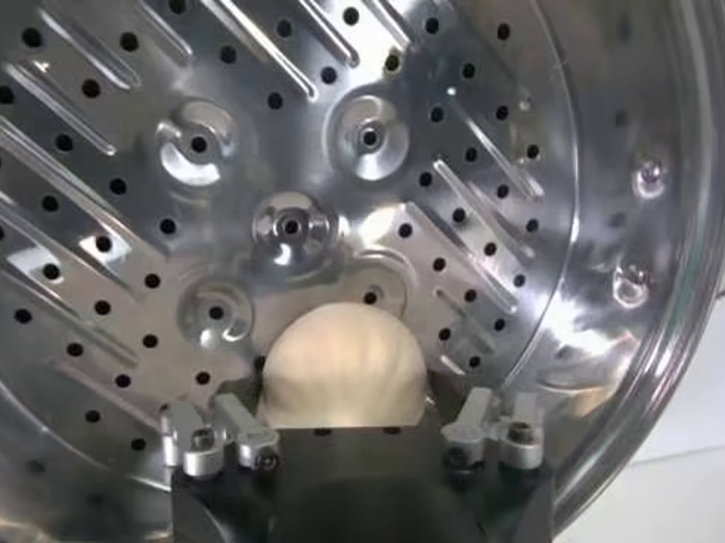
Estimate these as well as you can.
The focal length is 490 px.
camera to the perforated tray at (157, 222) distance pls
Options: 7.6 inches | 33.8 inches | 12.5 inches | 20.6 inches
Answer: 7.6 inches
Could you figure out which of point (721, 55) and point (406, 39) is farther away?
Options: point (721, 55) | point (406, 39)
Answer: point (406, 39)
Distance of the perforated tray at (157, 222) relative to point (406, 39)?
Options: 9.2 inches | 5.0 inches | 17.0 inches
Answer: 5.0 inches
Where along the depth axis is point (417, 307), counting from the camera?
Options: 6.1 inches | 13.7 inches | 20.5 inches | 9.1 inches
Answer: 9.1 inches
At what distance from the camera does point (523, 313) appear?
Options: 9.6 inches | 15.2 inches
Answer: 9.6 inches
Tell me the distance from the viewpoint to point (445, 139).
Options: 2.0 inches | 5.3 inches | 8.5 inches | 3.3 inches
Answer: 8.5 inches
